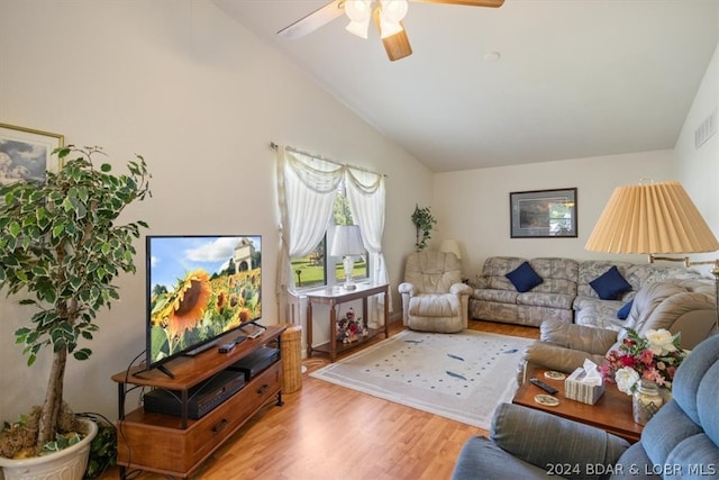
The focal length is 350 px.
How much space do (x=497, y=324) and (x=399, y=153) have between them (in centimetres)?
294

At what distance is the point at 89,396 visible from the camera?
2.12 metres

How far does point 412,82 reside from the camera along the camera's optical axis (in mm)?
3658

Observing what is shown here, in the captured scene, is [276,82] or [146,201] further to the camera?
[276,82]

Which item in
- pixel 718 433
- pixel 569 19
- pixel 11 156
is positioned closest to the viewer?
pixel 718 433

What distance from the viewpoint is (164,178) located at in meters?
2.51

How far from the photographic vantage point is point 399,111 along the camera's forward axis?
4324mm

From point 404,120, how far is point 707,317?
3.59m

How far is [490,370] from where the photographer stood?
3314mm

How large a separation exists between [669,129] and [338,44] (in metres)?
4.04

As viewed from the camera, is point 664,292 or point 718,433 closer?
point 718,433

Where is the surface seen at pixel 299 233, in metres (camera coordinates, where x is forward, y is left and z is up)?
(3.62, 0.63, 0.07)

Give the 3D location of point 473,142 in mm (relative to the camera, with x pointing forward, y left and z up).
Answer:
(4988, -1639, 1405)

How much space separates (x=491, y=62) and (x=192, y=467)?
380cm

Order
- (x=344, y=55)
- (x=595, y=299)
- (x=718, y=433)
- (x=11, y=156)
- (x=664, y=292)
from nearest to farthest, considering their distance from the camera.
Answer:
(x=718, y=433)
(x=11, y=156)
(x=664, y=292)
(x=344, y=55)
(x=595, y=299)

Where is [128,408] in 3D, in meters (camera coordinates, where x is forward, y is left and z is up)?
(2.33, 1.55, -1.13)

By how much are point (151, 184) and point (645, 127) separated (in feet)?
17.2

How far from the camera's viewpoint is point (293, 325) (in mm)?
3209

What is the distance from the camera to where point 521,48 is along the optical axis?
3.02 m

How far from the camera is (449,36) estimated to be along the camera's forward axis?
2.95m

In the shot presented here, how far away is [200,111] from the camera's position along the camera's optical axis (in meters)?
2.77

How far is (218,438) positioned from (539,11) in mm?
3651

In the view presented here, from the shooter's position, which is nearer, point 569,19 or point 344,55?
point 569,19
